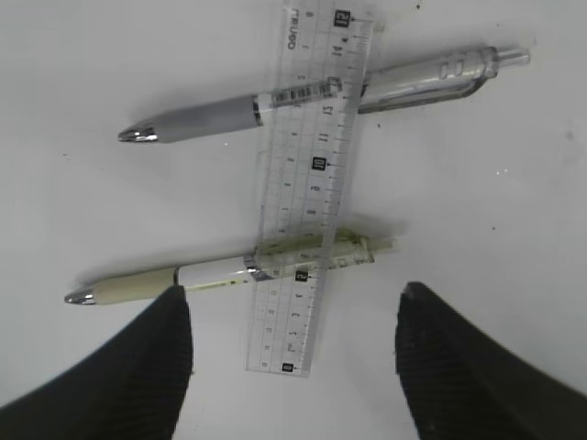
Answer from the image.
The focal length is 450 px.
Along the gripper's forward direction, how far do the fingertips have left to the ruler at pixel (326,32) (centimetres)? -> 6.6 centimetres
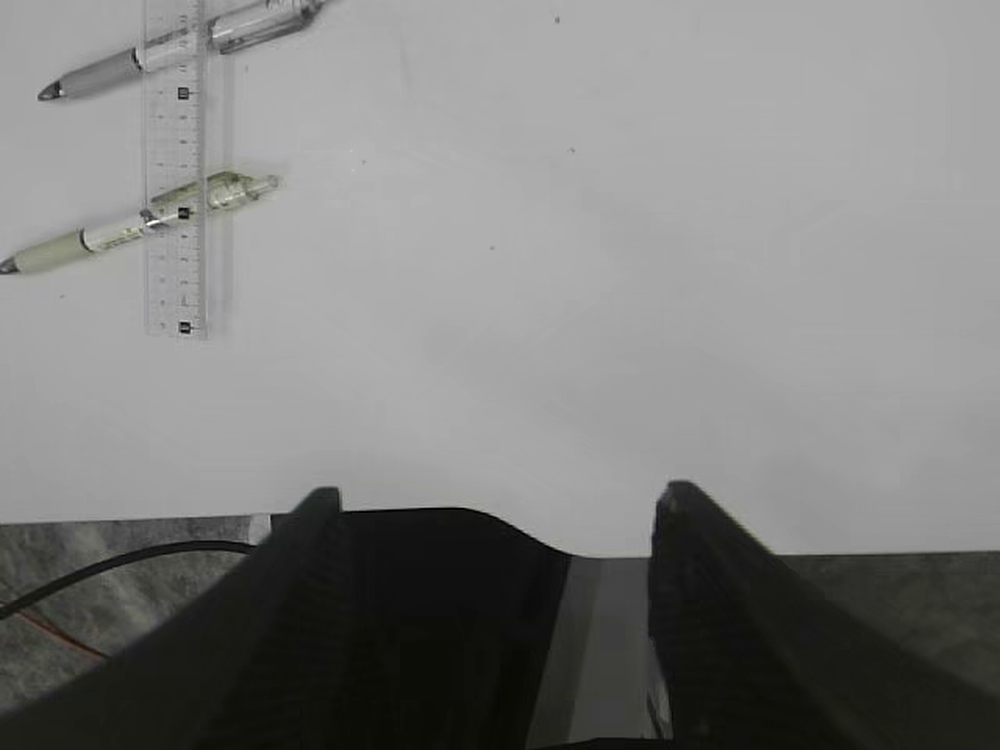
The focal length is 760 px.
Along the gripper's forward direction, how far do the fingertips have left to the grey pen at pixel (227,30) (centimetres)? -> 25.4 centimetres
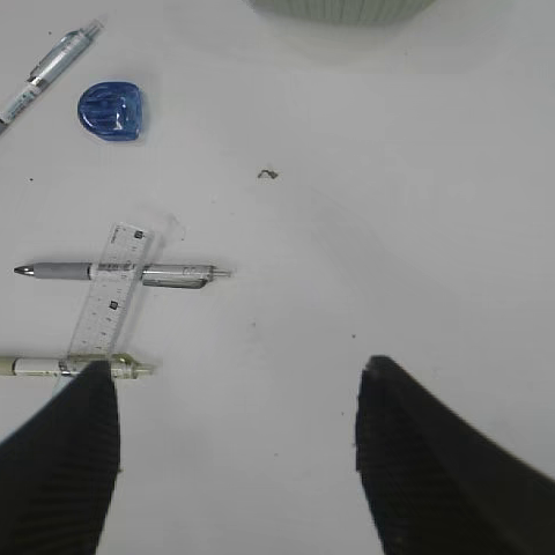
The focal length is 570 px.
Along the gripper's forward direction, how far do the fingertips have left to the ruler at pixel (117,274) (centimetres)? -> 24.4 centimetres
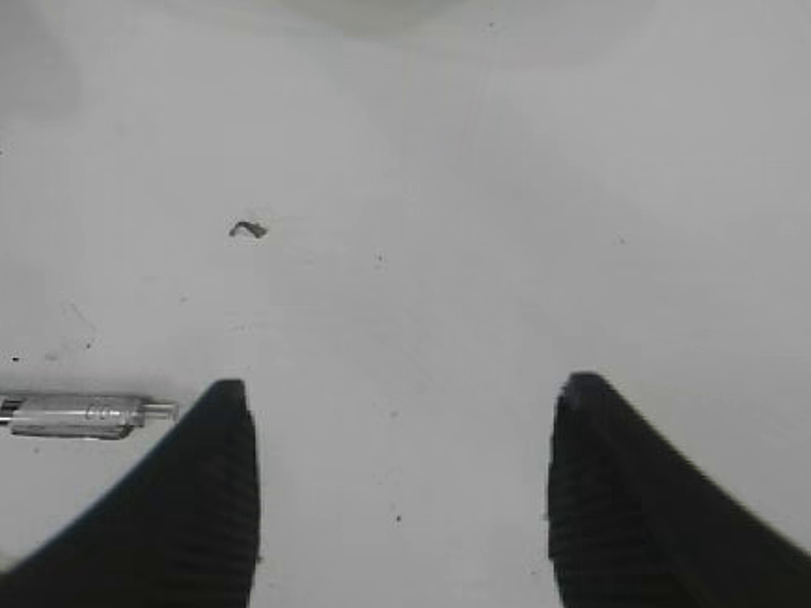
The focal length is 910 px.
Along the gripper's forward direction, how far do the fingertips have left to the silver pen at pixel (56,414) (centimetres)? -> 17.5 centimetres
